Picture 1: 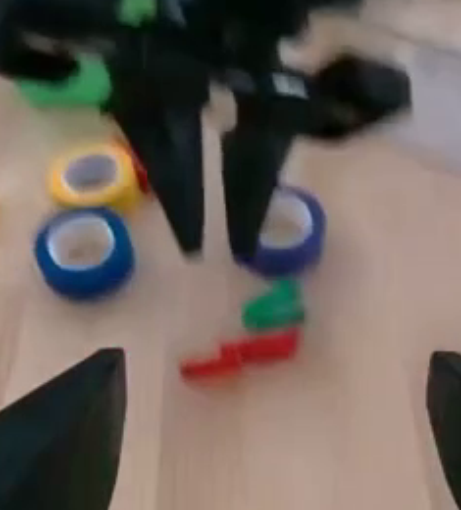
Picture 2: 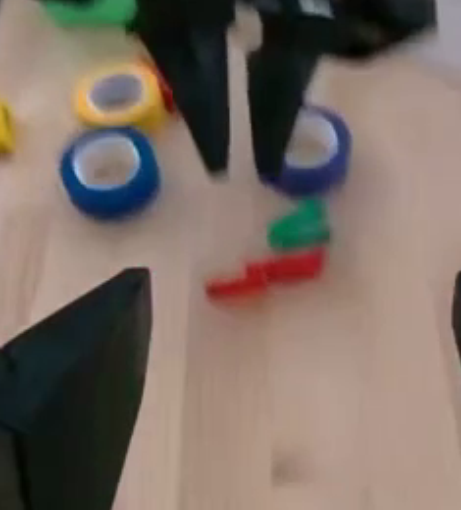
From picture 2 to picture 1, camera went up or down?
Up

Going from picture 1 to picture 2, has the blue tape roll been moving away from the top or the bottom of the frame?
The bottom

